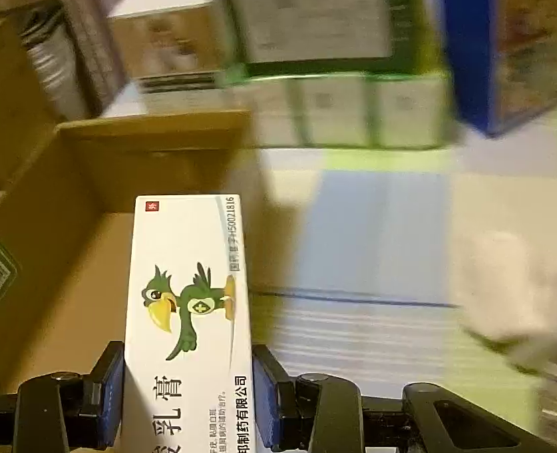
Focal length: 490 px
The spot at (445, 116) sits 54.4 centimetres from the camera.
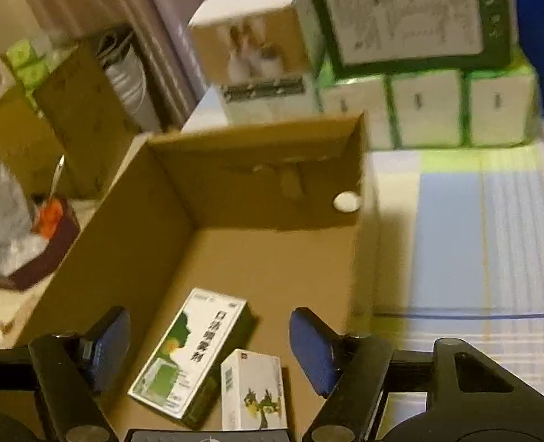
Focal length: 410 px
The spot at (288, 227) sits 43.5 centimetres from the camera.
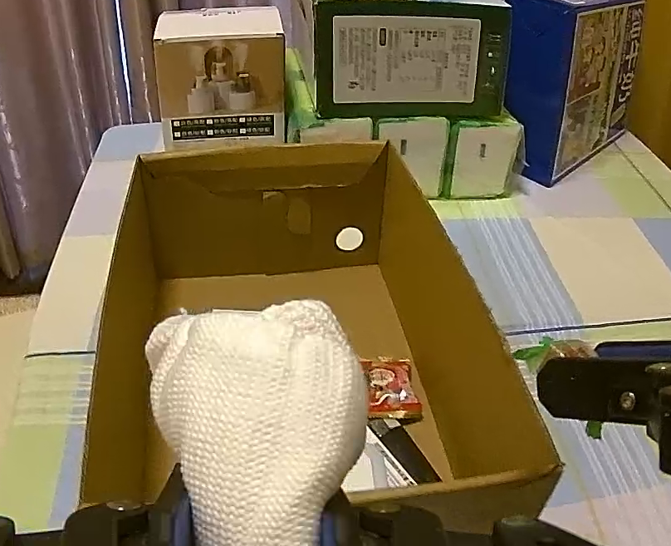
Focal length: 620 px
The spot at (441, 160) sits 67.2 centimetres from the camera.
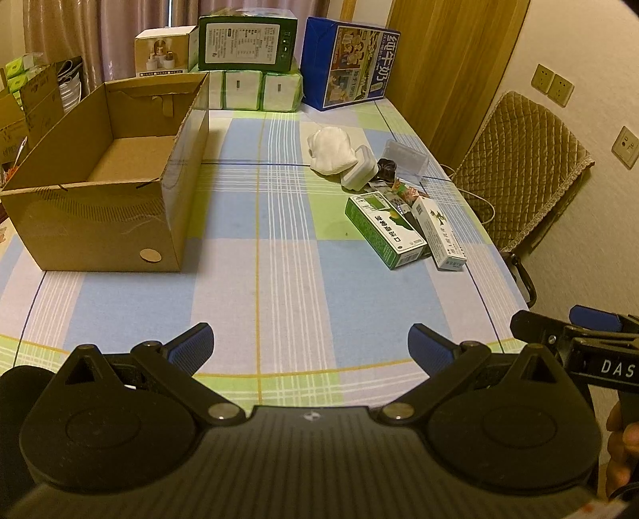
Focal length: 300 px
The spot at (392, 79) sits 81.0 centimetres from the camera.
